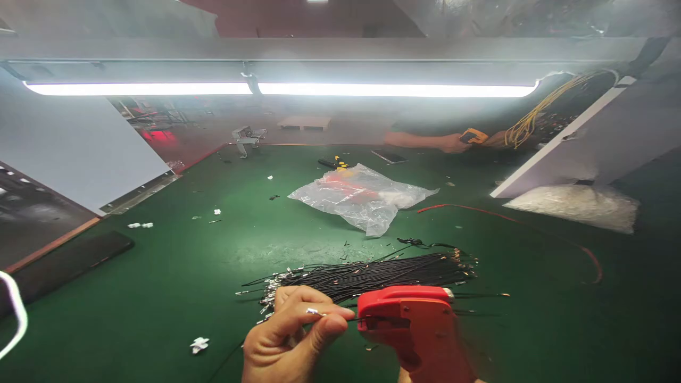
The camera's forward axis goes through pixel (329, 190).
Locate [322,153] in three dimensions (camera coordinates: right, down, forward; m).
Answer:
(-0.030, -0.213, 0.739)

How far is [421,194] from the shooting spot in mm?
410

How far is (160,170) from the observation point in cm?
52.1

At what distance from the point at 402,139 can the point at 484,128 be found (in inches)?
11.72

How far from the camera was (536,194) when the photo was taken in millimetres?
407

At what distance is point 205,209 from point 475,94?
56.7 centimetres

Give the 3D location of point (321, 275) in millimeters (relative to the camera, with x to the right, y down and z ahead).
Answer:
(-11, 181, 266)

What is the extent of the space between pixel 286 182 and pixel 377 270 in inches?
15.60

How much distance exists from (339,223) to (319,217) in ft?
0.169

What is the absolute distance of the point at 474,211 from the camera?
41.2cm

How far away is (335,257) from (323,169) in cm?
40.3

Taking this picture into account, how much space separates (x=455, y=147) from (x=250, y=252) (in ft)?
2.699

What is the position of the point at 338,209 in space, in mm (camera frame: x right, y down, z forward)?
(20, 53, 341)

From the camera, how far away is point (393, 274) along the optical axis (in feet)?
0.878

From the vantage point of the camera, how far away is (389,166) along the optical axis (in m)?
0.645

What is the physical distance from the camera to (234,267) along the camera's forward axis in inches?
11.33

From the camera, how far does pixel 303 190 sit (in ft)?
1.362

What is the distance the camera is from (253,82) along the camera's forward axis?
0.185m
